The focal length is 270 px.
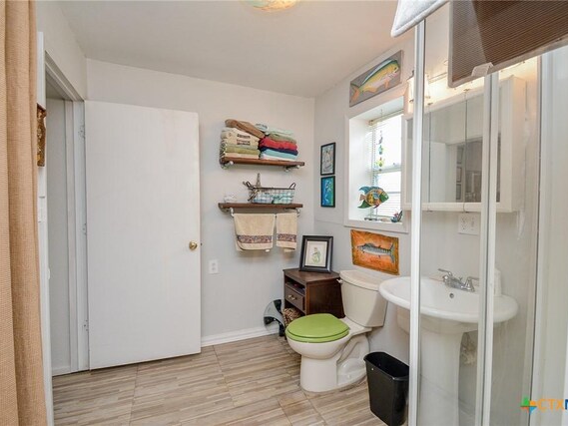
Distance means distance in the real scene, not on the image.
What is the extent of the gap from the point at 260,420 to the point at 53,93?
2473mm

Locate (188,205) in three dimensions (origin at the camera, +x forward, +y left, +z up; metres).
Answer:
(2.12, 0.76, 0.06)

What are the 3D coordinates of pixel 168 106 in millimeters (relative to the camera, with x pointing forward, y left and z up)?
(2221, 966, 890)

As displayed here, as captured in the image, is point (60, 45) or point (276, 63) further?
point (276, 63)

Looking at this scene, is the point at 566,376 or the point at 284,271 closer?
the point at 566,376

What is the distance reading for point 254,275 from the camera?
2515mm

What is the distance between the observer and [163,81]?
7.20 ft

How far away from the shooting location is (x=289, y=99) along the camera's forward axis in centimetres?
263

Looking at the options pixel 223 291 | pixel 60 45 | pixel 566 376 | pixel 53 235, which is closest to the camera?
pixel 566 376

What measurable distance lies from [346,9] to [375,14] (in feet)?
0.58

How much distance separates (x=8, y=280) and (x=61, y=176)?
5.27 ft

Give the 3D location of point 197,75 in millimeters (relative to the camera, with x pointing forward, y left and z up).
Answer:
(2243, 732, 1161)

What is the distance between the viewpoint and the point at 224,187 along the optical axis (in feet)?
7.83

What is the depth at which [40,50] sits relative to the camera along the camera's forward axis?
1.13 metres

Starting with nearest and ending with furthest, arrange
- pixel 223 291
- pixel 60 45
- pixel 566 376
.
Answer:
pixel 566 376 → pixel 60 45 → pixel 223 291

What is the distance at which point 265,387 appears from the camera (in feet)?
5.91

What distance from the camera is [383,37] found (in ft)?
5.66

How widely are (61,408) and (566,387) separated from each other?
2.34m

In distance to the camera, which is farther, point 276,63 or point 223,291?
point 223,291

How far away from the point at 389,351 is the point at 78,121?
275 centimetres

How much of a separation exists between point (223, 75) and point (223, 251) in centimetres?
152

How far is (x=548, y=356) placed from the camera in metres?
0.63

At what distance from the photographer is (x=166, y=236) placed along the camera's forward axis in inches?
81.6
